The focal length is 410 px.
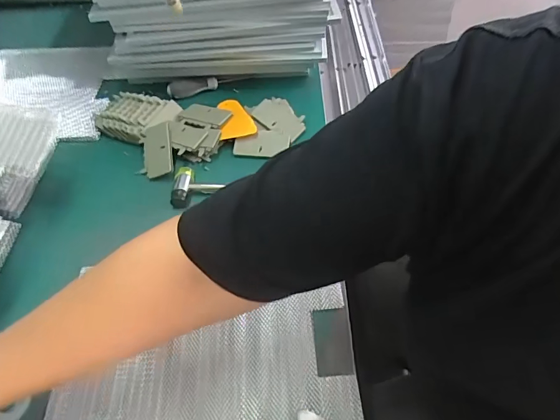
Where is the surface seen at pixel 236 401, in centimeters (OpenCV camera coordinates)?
(-4.4, 19.7, 41.7)

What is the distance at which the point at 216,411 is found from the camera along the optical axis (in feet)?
1.368

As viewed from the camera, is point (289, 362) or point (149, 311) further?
point (289, 362)

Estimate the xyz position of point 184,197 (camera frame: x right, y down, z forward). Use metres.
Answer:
(-0.134, -0.018, 0.572)

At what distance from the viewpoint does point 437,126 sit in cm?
21.7

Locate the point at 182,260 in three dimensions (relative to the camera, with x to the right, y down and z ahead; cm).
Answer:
(-7.4, 3.8, 30.6)

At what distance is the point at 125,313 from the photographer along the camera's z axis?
1.013 feet

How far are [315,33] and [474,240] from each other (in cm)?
51.9

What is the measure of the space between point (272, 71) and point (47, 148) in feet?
1.212

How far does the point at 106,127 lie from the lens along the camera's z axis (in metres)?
0.659

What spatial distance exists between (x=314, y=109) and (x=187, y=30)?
0.770 ft

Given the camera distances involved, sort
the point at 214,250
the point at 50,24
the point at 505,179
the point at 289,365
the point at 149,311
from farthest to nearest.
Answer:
the point at 50,24
the point at 289,365
the point at 149,311
the point at 214,250
the point at 505,179

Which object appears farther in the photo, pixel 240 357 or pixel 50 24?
pixel 50 24

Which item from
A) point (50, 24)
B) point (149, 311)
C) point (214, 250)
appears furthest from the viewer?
point (50, 24)

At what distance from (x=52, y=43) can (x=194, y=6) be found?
0.449 metres

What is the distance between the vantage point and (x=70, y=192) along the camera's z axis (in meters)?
0.619

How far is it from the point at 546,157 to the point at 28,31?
1.005 m

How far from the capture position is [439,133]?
21.6 cm

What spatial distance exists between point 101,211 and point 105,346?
338 millimetres

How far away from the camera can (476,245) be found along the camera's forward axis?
0.226 meters

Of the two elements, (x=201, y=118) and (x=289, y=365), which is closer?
(x=289, y=365)

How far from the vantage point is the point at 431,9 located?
1.564 m

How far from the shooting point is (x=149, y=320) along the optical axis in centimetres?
31.2
